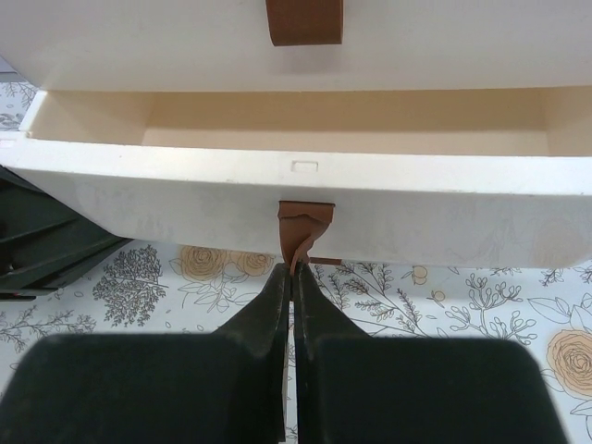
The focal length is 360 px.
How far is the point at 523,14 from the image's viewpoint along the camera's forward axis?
0.098m

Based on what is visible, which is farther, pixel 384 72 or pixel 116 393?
pixel 384 72

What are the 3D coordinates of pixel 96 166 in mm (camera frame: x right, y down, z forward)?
(-75, -22, 135)

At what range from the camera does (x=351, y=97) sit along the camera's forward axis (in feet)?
0.658

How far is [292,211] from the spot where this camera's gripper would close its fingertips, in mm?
30

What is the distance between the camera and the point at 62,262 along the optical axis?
218mm

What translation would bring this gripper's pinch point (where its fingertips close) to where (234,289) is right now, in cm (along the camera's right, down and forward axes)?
(-4.4, 2.7, 11.8)

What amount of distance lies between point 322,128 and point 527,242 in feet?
0.369

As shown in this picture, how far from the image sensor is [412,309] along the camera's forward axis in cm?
24.5

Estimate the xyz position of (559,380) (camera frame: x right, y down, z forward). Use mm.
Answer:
(159, 94, 218)

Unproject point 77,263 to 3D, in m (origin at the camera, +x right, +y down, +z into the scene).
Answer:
(-0.141, 0.024, 0.232)

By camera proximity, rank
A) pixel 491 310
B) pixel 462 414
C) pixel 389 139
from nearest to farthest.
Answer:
pixel 462 414 < pixel 389 139 < pixel 491 310

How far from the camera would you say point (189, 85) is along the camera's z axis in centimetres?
13.6

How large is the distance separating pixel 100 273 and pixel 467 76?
11.15 inches

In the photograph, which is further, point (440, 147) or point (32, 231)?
point (32, 231)

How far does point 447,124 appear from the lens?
19.0 cm

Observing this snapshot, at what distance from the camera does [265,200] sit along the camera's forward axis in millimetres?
135

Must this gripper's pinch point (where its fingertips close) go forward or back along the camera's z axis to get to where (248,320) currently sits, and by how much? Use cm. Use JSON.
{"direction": "back", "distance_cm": 6.2}

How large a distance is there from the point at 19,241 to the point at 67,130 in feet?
0.301

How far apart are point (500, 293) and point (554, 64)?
17.2cm

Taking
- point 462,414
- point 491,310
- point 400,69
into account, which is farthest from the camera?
point 491,310

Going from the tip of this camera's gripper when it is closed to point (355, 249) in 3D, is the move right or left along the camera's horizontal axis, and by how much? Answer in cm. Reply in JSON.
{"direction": "right", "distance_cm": 2.8}

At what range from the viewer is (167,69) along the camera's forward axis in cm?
13.1

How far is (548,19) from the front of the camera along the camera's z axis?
0.327ft

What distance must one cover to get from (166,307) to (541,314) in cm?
25.8

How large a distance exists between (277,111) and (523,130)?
13.0 cm

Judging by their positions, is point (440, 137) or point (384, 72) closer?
point (384, 72)
